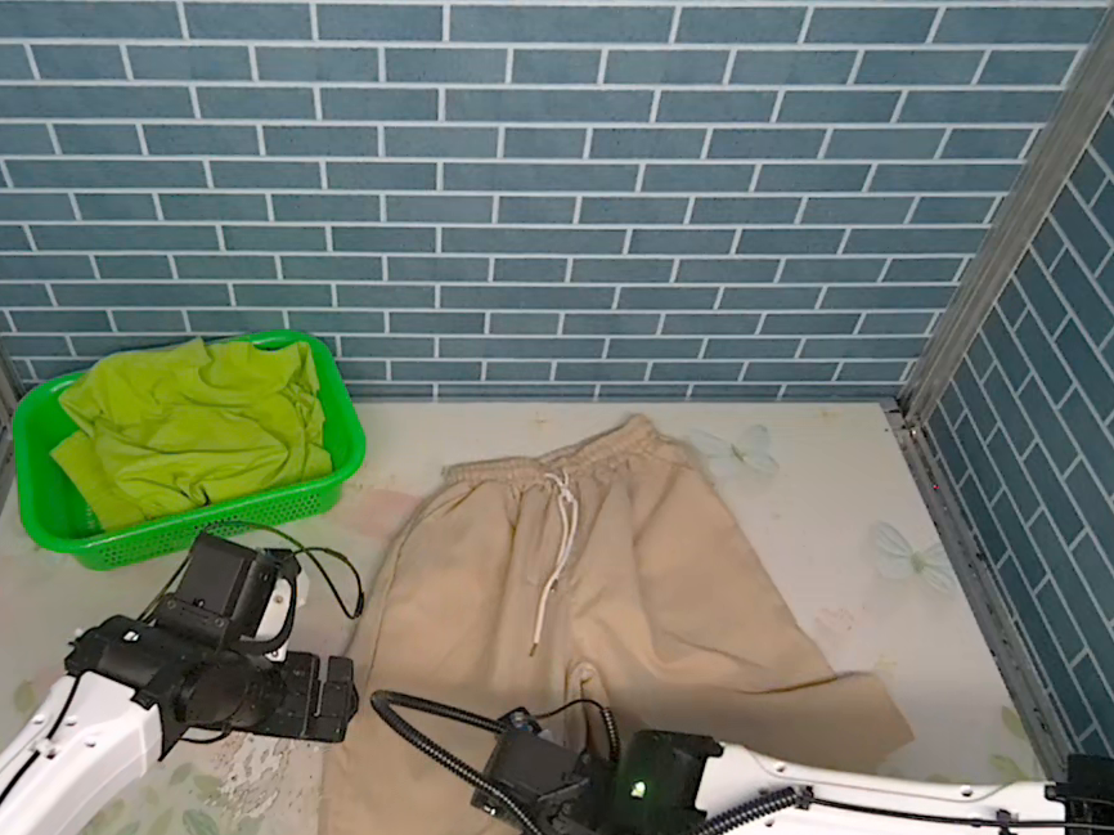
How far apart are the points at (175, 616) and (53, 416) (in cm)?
56.9
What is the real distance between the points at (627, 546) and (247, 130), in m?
0.60
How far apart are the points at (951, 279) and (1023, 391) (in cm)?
16.4
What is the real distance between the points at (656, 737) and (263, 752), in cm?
47.5
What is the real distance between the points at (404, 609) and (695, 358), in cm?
52.7
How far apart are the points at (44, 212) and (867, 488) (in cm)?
103.1
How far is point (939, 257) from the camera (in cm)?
111.3
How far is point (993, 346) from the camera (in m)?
1.13
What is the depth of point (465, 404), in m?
1.27
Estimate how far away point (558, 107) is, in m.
0.97
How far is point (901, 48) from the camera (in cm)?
93.0
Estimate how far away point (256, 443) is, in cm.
112.8
